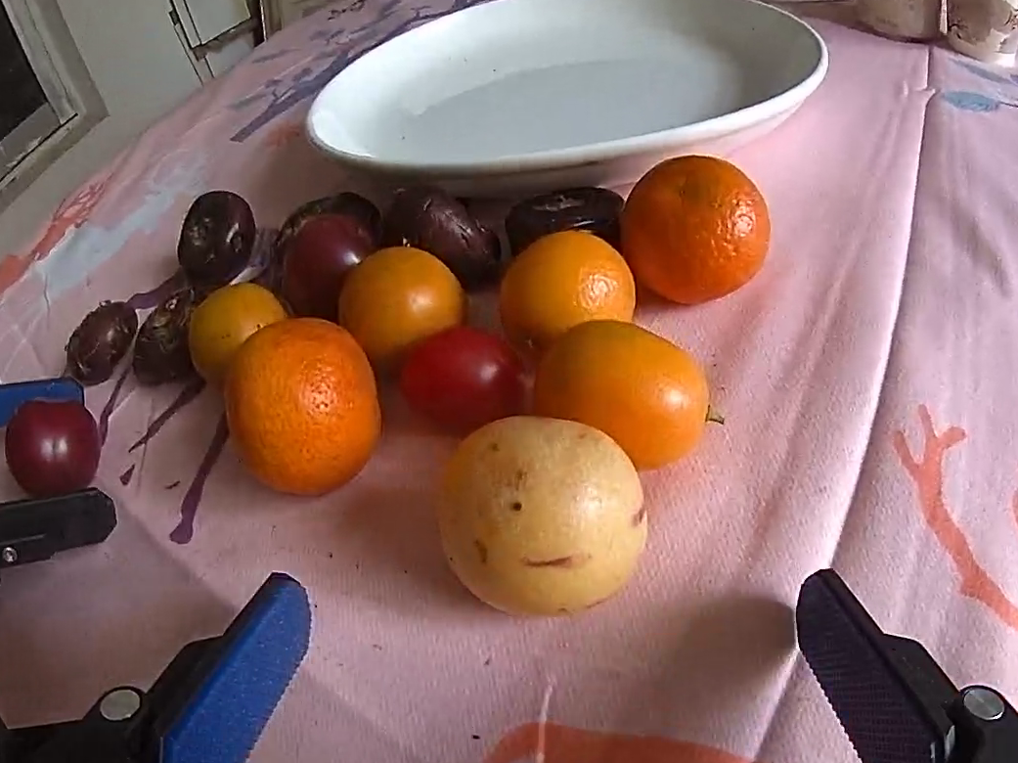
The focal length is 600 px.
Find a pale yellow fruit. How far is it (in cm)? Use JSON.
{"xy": [543, 524], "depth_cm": 10.3}
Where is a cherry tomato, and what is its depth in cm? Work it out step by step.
Pixel: (462, 379)
Edge pixels: (406, 401), (519, 357)
Span in pixels = √((519 − 406)² + (401 − 357)²) = 121 px
Physical span ≈ 3.2 cm
Distance = focal length × physical span / span in pixels = 600 × 3.2 / 121 = 15.9 cm
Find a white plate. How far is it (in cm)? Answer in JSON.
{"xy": [559, 87], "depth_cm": 29.0}
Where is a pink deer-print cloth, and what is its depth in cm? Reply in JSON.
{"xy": [1016, 382], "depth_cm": 13.5}
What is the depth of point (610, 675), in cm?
11.4
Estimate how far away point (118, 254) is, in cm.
29.6
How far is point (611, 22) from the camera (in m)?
0.33
